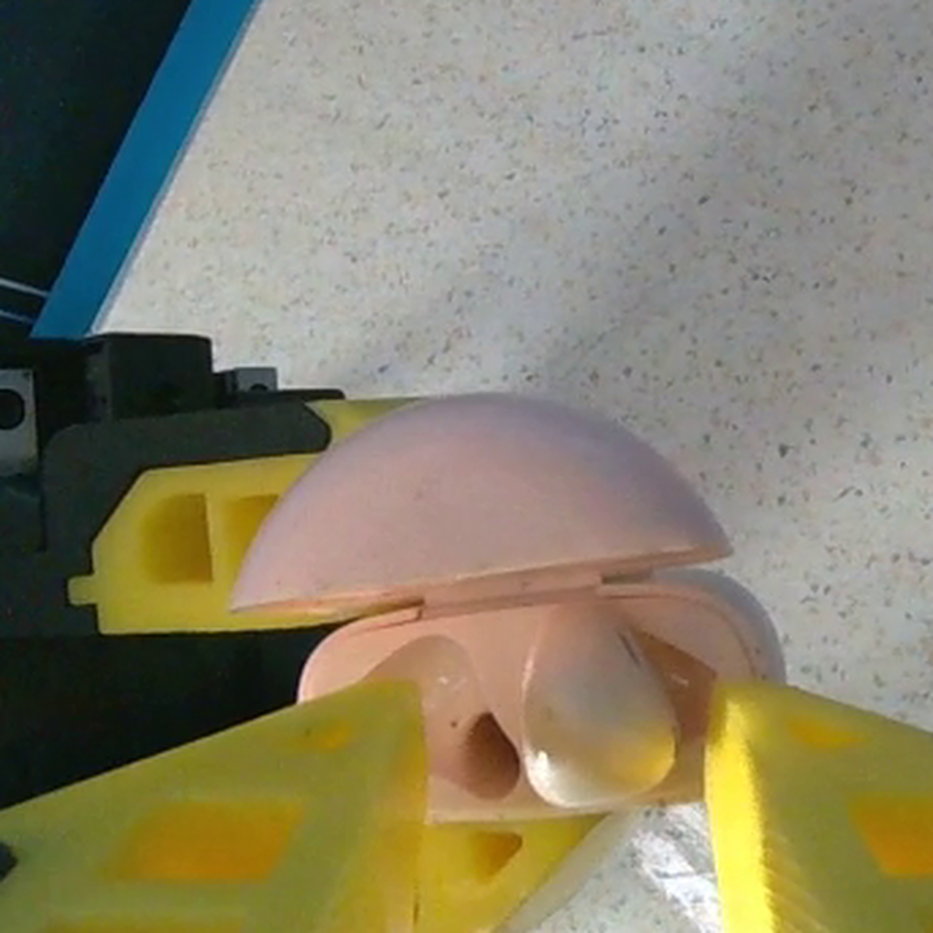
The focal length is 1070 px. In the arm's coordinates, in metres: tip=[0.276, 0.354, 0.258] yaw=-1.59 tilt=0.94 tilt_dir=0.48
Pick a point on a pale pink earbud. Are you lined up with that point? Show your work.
Pale pink earbud: at (586, 719)
Going straight down, the gripper lands at: (578, 729)
Gap right in the image: about 0.000 m
Gap up in the image: about 0.001 m
Image right, in the arm's axes = (cos(yaw), sin(yaw)) = (cos(-1.59), sin(-1.59)) = (-0.019, -1.000)
Image up, in the arm's axes = (-sin(yaw), cos(yaw)) = (1.000, -0.019)
Move = gap right * image right + gap up * image up = 0.000 * (-0.019, -1.000) + 0.001 * (1.000, -0.019) = (0.001, 0.000) m
New position = tip + move = (0.276, 0.354) + (0.001, 0.000) = (0.277, 0.354) m
Distance to move = sqrt(0.001^2 + 0.000^2) = 0.001 m
Lined up (within 0.02 m)? 0.001 < 0.02, so yes
